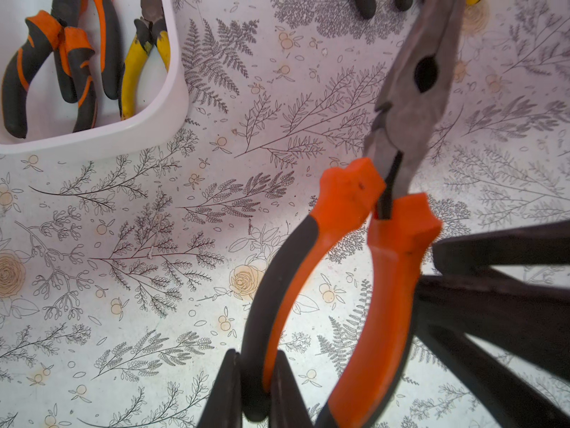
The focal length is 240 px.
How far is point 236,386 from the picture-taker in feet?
0.24

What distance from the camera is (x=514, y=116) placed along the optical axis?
24.0 centimetres

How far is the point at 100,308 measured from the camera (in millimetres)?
191

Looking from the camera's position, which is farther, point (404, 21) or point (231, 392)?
point (404, 21)

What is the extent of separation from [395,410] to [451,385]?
0.175 feet

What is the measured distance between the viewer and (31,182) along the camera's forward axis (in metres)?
0.19

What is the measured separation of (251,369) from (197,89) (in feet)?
0.71

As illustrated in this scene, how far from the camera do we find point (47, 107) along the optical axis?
0.644 feet

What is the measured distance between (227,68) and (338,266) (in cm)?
19.3

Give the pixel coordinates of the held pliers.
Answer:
(347, 199)

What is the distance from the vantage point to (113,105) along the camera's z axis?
0.667ft

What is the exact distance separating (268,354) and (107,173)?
21.3 cm

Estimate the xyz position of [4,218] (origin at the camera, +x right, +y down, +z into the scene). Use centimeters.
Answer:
(-24.7, 0.3, 18.7)

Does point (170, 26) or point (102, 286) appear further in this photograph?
point (102, 286)

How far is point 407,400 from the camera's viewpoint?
0.699 ft

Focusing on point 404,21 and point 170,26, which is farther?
point 404,21

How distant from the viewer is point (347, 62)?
227 millimetres

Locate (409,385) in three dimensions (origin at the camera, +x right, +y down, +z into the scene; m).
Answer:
(0.107, 0.139, 0.214)
